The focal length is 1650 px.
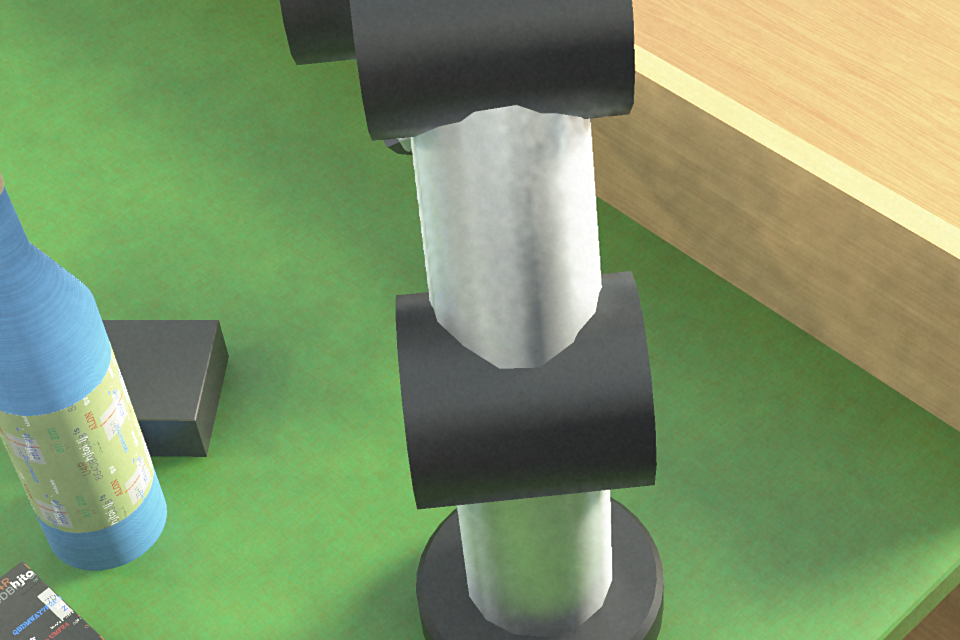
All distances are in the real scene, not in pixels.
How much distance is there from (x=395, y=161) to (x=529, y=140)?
1.751ft

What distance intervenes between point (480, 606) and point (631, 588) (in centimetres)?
8.7

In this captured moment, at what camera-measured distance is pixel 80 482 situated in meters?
0.954

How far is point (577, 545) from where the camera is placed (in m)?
0.869

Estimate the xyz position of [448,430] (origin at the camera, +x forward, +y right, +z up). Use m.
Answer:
(0.778, -0.015, -0.052)

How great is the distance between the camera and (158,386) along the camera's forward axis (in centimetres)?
106.5

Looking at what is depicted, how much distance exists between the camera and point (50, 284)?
2.877 feet

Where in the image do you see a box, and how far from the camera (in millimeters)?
[171, 380], 1068 millimeters

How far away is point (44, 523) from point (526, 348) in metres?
0.378

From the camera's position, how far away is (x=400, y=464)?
105.6cm

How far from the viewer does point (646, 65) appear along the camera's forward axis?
43.07 inches

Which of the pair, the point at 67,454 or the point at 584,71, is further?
the point at 67,454

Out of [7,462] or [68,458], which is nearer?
[68,458]

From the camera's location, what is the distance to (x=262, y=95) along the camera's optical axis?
1.322m

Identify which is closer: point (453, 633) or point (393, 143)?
point (453, 633)

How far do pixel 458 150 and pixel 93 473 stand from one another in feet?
1.137

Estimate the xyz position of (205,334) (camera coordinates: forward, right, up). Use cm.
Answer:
(109.3, -18.2, -1.0)

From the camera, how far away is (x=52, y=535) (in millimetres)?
1001
